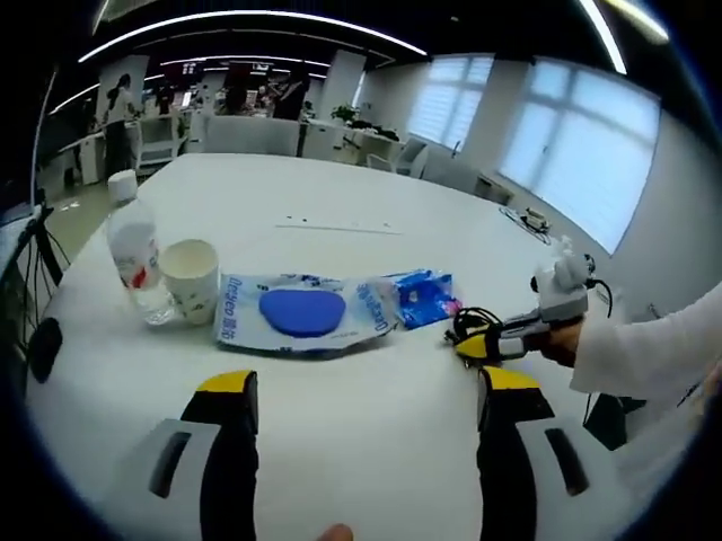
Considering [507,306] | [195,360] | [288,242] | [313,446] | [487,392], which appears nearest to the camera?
[487,392]

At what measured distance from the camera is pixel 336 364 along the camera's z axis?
248 mm

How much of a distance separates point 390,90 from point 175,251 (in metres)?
5.806

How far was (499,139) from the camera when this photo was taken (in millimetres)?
2259

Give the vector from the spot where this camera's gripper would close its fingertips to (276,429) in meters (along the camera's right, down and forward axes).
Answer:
(-0.080, 0.097, 0.046)

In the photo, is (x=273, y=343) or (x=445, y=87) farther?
(x=445, y=87)

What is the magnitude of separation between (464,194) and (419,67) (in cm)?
427.7

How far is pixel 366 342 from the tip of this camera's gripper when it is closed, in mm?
167

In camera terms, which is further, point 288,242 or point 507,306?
point 507,306

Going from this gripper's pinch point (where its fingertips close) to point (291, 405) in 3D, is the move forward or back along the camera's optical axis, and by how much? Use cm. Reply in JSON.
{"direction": "forward", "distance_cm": 7.1}

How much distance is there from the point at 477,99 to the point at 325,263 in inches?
138.39

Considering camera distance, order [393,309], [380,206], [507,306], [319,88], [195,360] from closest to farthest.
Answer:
[195,360], [393,309], [507,306], [380,206], [319,88]

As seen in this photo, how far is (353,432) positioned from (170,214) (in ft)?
1.689

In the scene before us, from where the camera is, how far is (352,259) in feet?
1.374

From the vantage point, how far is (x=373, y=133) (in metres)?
3.061

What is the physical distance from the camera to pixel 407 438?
194 millimetres

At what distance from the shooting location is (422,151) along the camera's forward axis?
8.164ft

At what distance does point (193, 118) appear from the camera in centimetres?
267.4

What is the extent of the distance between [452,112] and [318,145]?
2.100 metres

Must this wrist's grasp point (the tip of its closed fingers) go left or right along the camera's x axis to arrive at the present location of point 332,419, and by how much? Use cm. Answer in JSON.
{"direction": "left", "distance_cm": 3.2}

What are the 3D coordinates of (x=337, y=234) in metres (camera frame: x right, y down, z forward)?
(-0.060, -0.067, 0.474)

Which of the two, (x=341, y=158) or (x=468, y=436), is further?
(x=341, y=158)

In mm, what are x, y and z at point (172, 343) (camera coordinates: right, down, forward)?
(-220, 84, 191)

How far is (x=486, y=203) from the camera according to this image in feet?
4.266

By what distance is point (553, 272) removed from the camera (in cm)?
21.3

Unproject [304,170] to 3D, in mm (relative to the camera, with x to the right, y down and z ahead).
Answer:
(-224, -345, 772)

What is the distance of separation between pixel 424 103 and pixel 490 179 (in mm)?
2337
